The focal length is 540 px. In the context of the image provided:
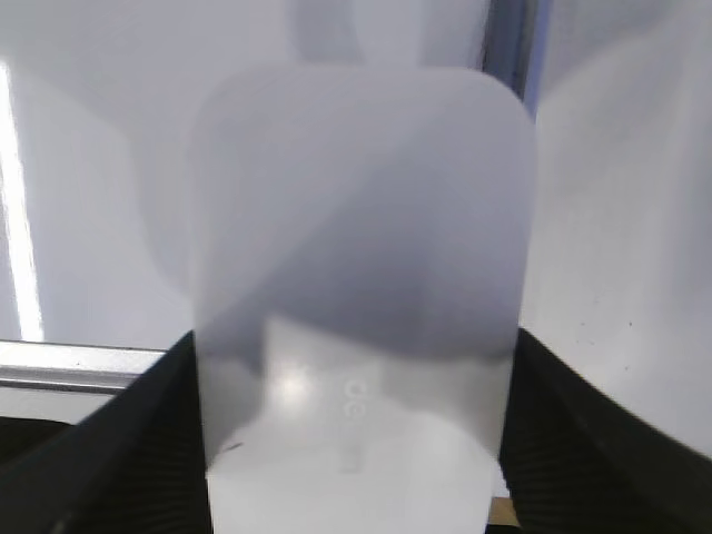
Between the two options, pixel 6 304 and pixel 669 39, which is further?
pixel 6 304

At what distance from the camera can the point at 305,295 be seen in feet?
0.324

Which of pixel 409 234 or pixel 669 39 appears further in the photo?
pixel 669 39

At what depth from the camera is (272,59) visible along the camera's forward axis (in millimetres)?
175

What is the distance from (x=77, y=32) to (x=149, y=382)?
0.134 m

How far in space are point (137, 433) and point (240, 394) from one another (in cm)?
2.8

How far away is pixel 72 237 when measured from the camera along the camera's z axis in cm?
19.6

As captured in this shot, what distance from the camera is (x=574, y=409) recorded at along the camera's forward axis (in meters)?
0.084

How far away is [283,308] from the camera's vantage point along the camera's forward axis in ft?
0.326

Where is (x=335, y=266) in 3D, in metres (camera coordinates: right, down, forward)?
(-0.004, 0.004, 0.097)

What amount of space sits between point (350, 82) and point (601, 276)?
149mm

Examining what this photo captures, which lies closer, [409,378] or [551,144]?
[409,378]

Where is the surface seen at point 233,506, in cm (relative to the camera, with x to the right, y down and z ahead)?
(-2.6, 5.4, 11.4)

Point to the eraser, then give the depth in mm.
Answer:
[357,255], 97 mm

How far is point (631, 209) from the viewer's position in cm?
19.4

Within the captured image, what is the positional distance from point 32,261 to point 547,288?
189 mm

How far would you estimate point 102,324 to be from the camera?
0.205 meters

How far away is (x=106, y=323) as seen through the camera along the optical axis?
0.205 m
